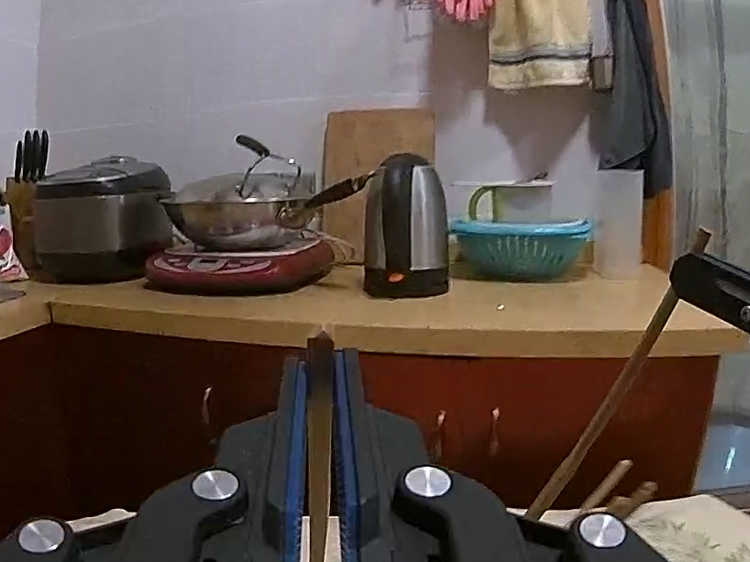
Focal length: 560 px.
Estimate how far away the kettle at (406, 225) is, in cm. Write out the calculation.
Real size ≈ 13.9 cm
Edges: (365, 225), (447, 225)
Size in pixels = 447 - 365 = 82 px
Distance from the camera = focal length * real size / size in pixels = 560 * 13.9 / 82 = 94.9 cm
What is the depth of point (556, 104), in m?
1.191
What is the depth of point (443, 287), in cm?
93.5
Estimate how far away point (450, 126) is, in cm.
126.7
